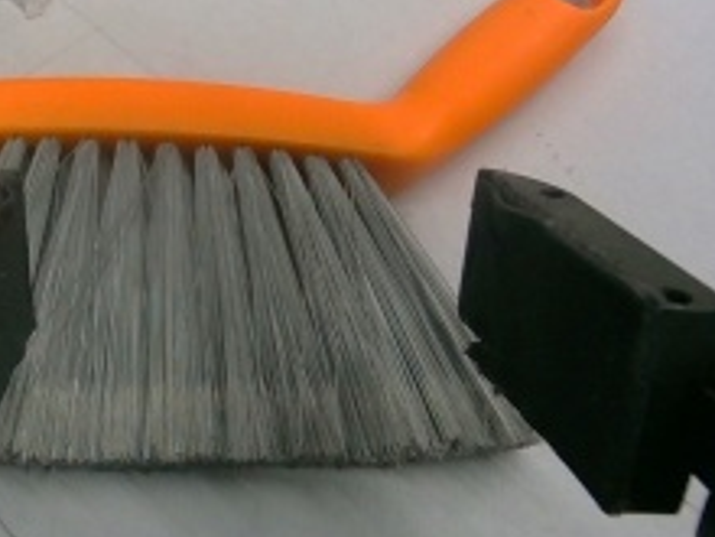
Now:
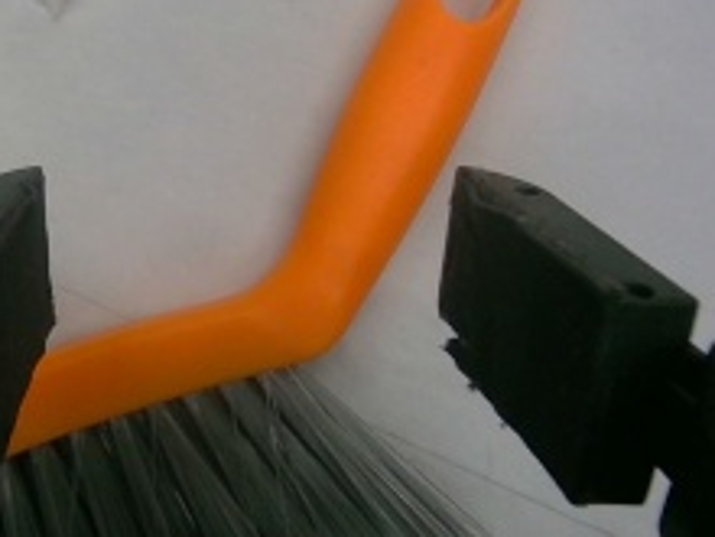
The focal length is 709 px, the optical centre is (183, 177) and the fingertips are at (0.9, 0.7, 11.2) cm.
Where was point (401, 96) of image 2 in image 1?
[507, 30]
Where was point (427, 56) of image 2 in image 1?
[533, 12]
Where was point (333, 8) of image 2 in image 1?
out of view
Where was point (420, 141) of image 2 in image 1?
[521, 64]
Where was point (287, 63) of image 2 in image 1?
[408, 16]
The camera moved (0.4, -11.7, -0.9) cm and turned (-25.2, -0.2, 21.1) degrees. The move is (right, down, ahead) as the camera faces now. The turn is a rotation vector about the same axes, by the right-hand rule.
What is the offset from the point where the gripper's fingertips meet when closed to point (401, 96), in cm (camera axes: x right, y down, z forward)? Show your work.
Match in image 1: (507, 30)
Lens distortion: small
Corrected for the turn = (507, 30) rotated by (25.2, 0.2, -21.1) degrees = (436, -503)
Shift in y = -503 - 96 = -599 px
Pixels from centre = -503 - 177 = -680 px
Depth = (focal length · move down - pixels from centre · move ahead) / shift = (709 · (-11.7) - (-680) · (-0.9)) / (-599) = (-8295.3 - 612) / (-599) = -8907.3 / (-599) = 14.9 cm
Right of the camera = (x - centre x) · depth / focal length = (401 - 183) · 14.9 / 709 = 4.6 cm
Down from the camera = (y - centre y) · depth / focal length = (96 - 177) · 14.9 / 709 = -1.7 cm
Offset = (right, down, depth) - fingertips = (4.6, -1.7, 14.9) - (0.9, 0.7, 11.2) = (3.7, -2.4, 3.7) cm
Between the fingers? no
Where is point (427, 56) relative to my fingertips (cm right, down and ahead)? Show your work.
Match in image 1: (533, 12)
Lens distortion: small
Corrected for the turn = (533, 12) rotated by (25.2, 0.2, -21.1) degrees = (464, -546)
Shift in y = -546 - 56 = -602 px
Pixels from centre = -546 - 177 = -723 px
Depth = (focal length · move down - pixels from centre · move ahead) / shift = (709 · (-11.7) - (-723) · (-0.9)) / (-602) = (-8295.3 - 650.7) / (-602) = -8946 / (-602) = 14.9 cm
Right of the camera = (x - centre x) · depth / focal length = (427 - 183) · 14.9 / 709 = 5.1 cm
Down from the camera = (y - centre y) · depth / focal length = (56 - 177) · 14.9 / 709 = -2.5 cm
Offset = (right, down, depth) - fingertips = (5.1, -2.5, 14.9) - (0.9, 0.7, 11.2) = (4.2, -3.2, 3.7) cm
Between the fingers? no
